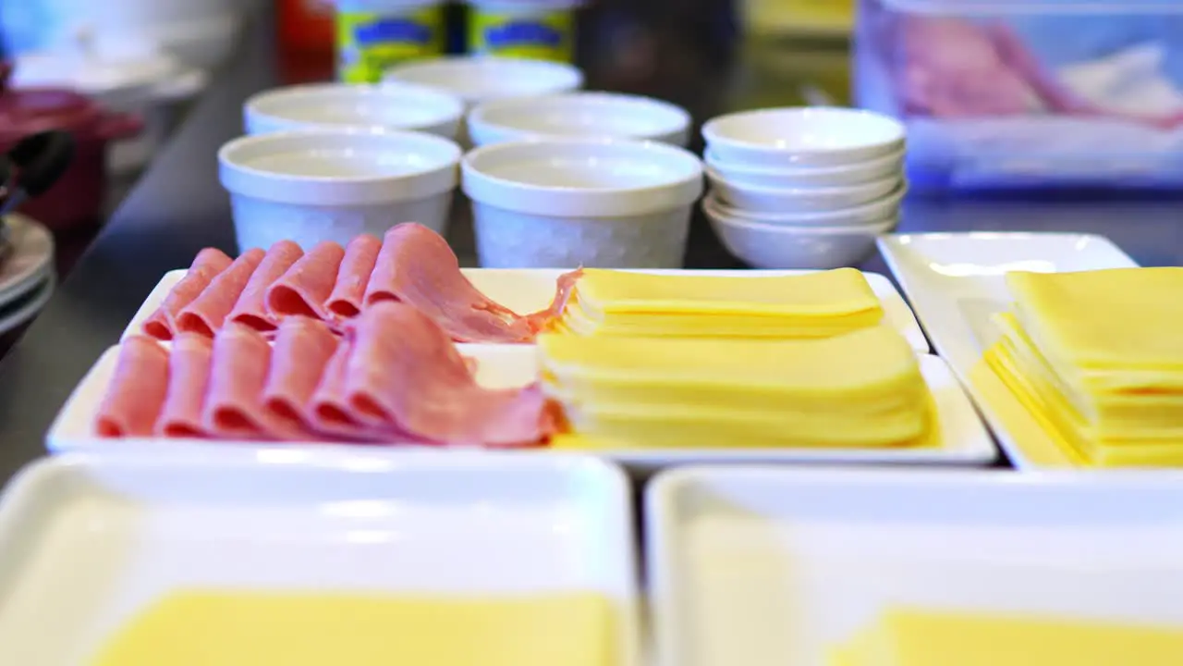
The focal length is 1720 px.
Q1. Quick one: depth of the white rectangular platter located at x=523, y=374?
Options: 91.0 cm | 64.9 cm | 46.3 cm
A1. 64.9 cm

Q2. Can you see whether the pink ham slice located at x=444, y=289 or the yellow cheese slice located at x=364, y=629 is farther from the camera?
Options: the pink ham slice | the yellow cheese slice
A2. the pink ham slice

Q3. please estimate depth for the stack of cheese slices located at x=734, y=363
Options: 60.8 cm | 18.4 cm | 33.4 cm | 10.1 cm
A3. 60.8 cm

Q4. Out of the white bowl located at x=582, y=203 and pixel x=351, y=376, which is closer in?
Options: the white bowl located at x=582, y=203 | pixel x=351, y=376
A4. pixel x=351, y=376

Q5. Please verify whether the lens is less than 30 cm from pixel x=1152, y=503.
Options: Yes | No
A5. No

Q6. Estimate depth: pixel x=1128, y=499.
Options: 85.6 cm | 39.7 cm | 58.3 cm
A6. 58.3 cm

